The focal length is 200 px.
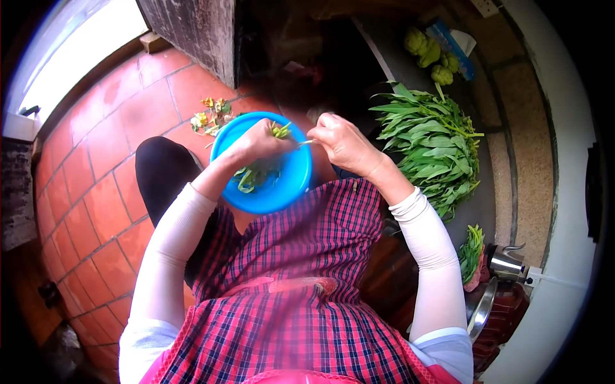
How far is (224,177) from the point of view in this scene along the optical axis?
284 mm

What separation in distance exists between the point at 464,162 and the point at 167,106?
3.093 ft

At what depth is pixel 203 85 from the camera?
26.15 inches

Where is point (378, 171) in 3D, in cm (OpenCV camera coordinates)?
(11.6, -3.0, 27.3)

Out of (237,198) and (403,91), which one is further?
(237,198)

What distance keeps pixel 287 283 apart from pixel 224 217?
0.622ft

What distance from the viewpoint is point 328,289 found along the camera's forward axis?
29.6 centimetres

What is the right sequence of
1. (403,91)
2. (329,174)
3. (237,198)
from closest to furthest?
(403,91) < (237,198) < (329,174)

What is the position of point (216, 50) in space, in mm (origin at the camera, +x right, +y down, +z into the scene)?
(-244, -417, 433)

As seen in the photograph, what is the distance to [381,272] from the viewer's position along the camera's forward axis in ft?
3.08

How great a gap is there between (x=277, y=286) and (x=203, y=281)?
0.482 feet

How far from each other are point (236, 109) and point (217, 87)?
0.432 ft

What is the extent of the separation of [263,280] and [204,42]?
66.2 cm

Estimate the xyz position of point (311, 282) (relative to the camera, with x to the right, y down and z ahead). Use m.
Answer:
(0.020, 0.163, 0.327)

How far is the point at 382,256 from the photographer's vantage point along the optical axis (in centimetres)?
99.5

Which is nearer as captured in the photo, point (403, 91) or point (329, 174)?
point (403, 91)

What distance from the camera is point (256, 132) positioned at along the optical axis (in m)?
0.29

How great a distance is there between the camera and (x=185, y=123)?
2.142 ft

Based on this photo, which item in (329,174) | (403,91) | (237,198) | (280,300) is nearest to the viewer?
(280,300)

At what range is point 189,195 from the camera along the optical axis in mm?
258

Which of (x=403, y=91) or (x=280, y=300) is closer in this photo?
(x=280, y=300)

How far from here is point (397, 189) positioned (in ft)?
0.89

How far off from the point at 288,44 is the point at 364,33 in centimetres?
37.4
